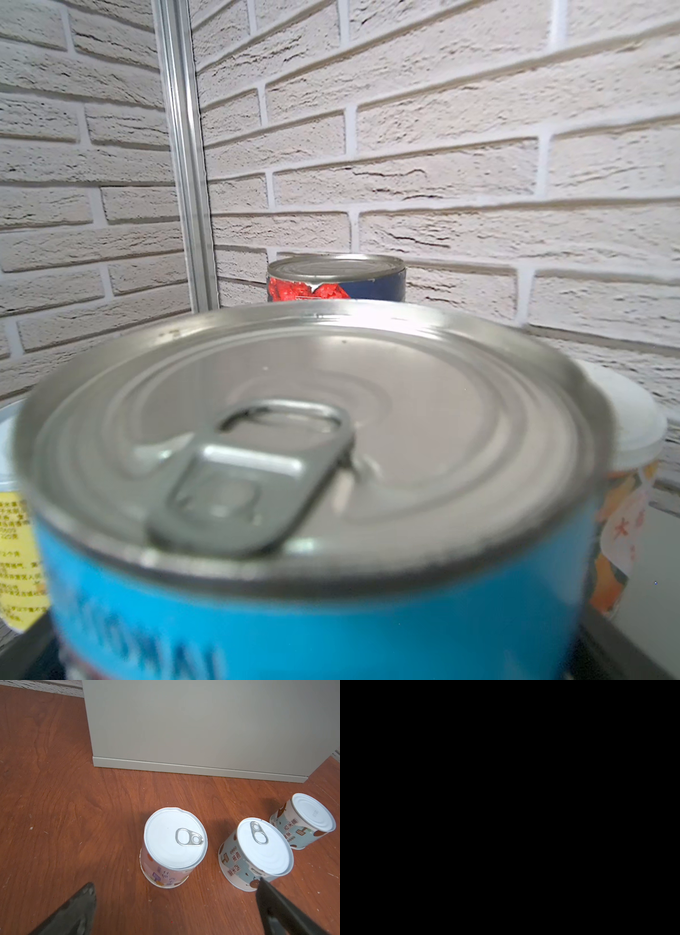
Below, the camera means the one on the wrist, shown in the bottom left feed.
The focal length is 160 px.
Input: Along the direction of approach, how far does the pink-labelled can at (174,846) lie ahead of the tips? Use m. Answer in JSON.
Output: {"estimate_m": 0.077}
